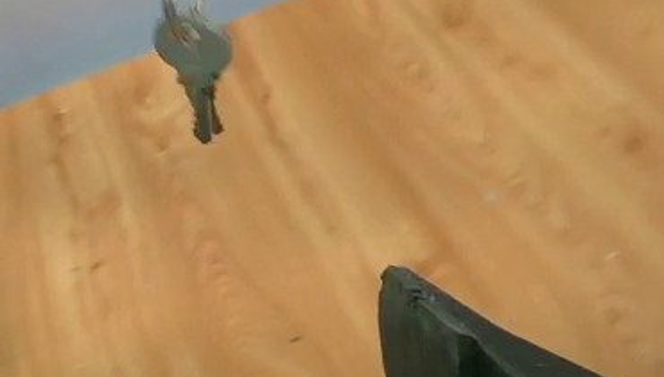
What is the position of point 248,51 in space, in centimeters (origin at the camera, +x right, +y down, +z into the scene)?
(-7.4, -12.0, 67.3)

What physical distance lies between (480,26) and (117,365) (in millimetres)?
397

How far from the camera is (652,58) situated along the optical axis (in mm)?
611

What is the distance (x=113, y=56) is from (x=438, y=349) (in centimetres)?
67.1

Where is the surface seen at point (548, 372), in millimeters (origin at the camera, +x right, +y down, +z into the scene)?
(25, 22, 98)

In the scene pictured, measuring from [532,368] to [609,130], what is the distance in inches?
19.82

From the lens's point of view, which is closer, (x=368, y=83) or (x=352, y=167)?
(x=352, y=167)

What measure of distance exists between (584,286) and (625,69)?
7.76 inches

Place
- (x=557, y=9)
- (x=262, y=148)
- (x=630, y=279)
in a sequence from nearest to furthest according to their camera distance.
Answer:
(x=630, y=279) < (x=262, y=148) < (x=557, y=9)

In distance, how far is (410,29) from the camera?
665 millimetres

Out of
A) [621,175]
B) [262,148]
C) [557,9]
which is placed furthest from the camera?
[557,9]

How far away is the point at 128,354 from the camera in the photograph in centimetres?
48.8

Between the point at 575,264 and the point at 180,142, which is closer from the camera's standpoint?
the point at 575,264

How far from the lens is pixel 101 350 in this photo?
1.613 ft

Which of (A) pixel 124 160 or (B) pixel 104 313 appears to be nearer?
(B) pixel 104 313

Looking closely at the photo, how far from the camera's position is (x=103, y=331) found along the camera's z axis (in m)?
0.501

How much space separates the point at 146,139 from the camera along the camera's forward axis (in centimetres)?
61.8

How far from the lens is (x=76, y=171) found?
60.2 cm

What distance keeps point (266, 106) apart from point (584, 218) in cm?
24.9

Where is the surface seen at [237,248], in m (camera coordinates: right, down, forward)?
(-0.067, 0.042, 0.535)

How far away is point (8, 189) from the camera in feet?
1.966

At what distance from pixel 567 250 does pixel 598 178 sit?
0.208ft

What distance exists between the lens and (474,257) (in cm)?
51.2
